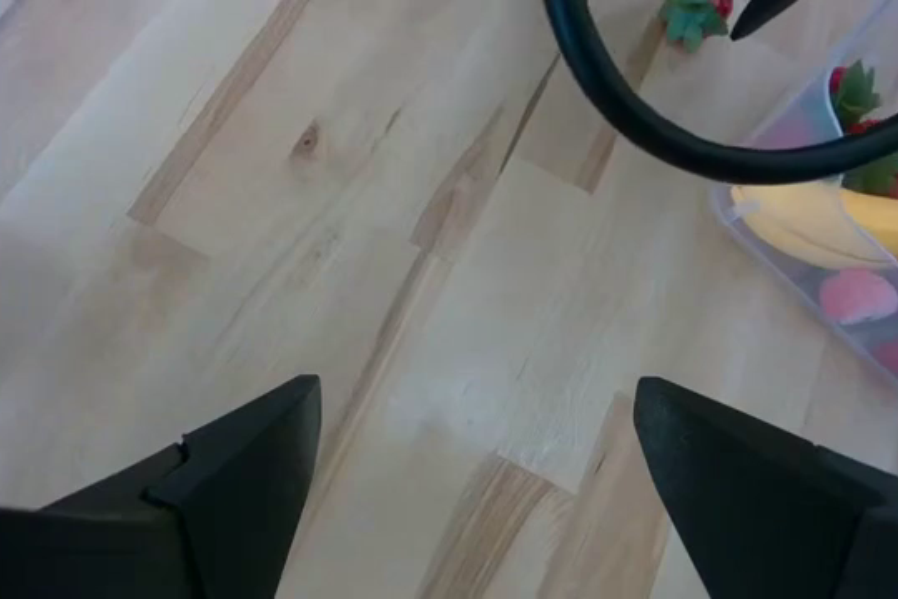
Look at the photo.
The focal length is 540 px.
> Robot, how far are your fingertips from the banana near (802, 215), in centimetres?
20.3
